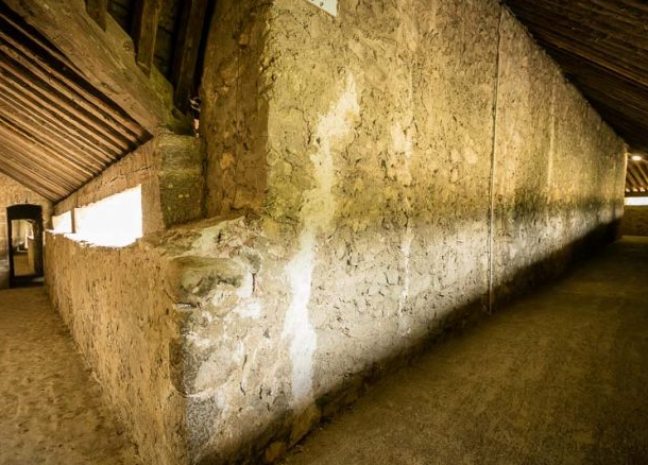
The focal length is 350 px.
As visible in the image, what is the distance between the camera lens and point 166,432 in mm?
1773

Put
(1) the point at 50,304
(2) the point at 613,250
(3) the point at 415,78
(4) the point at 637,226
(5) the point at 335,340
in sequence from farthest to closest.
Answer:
(4) the point at 637,226 → (2) the point at 613,250 → (1) the point at 50,304 → (3) the point at 415,78 → (5) the point at 335,340

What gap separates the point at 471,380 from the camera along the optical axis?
2731 mm

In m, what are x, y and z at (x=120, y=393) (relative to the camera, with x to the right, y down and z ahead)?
(-1.59, 1.25, 2.64)

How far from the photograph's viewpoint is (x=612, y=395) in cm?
246

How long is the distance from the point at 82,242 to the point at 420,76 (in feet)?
12.7

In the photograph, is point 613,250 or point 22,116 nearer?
point 22,116

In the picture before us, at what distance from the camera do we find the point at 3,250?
9.15 m

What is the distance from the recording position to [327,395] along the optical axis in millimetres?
2321

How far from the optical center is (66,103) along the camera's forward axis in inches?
125

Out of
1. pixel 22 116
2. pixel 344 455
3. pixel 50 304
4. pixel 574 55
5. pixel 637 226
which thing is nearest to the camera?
pixel 344 455

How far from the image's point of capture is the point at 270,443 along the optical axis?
6.48 feet

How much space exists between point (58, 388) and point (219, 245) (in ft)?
10.0

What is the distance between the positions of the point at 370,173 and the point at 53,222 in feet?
32.6

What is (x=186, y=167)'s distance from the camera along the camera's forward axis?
97.9 inches

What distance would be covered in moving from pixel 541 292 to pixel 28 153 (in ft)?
26.9

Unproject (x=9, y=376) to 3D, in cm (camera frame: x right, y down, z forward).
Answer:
(-349, 160, 370)

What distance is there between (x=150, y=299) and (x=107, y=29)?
168 centimetres

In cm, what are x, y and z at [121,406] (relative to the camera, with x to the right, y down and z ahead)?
(-156, 134, 261)

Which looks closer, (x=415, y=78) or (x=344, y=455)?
(x=344, y=455)

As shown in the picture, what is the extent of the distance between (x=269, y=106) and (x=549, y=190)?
17.3ft

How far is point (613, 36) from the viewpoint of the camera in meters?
3.68

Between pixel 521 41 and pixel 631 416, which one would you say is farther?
pixel 521 41
